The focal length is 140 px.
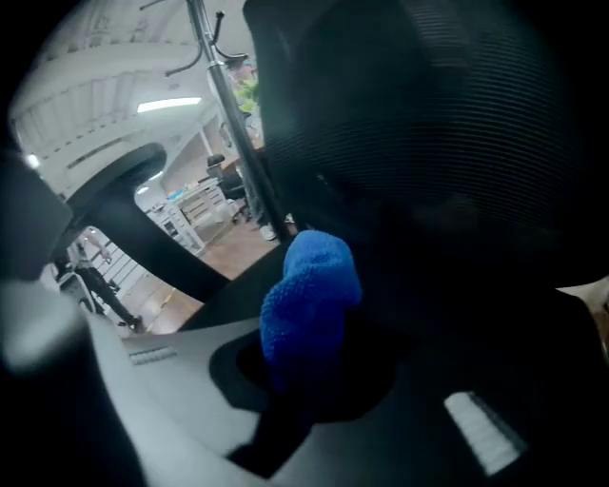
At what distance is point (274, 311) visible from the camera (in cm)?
6.3

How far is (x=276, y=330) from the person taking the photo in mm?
61

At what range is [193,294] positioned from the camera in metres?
0.181

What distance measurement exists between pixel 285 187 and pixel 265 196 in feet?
0.755

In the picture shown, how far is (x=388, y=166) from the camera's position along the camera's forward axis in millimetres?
98

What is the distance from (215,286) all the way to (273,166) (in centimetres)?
20.5

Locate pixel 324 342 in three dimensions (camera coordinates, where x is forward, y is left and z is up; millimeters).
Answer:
(65, -9, -52)

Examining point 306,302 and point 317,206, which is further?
point 317,206

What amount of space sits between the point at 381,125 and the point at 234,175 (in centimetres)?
253.5

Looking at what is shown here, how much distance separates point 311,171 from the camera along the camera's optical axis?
14.7cm

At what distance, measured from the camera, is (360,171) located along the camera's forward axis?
11.4 centimetres

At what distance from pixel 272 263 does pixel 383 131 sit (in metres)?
0.216

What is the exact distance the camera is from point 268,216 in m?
0.434

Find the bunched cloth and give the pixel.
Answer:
[309, 300]

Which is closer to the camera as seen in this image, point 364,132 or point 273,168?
point 364,132

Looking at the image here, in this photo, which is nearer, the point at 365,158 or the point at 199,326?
the point at 365,158

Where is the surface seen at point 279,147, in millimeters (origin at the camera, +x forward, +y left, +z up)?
(150, 33, 110)

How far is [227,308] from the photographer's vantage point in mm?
174
